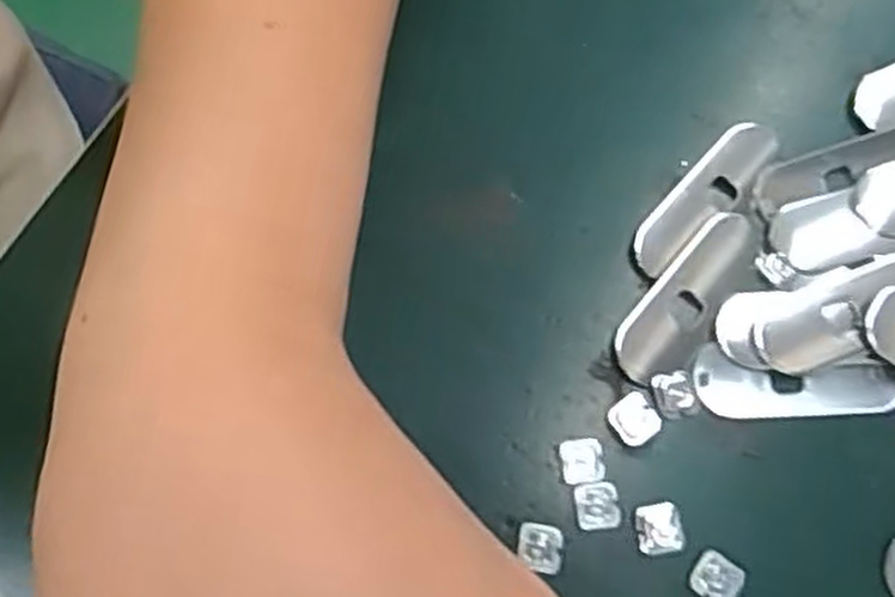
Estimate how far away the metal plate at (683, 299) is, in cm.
22.7
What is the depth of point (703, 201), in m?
0.233
